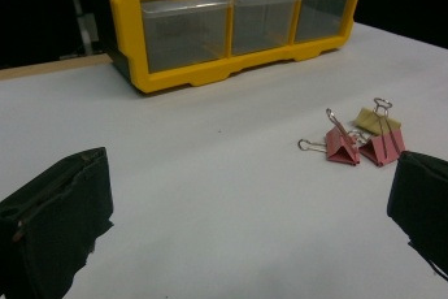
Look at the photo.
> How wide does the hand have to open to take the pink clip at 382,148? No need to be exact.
About 3 cm.
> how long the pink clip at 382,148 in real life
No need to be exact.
Probably 4 cm.
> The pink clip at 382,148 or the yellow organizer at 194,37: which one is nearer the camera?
The pink clip.
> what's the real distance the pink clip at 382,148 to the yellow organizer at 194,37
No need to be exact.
Approximately 24 cm.
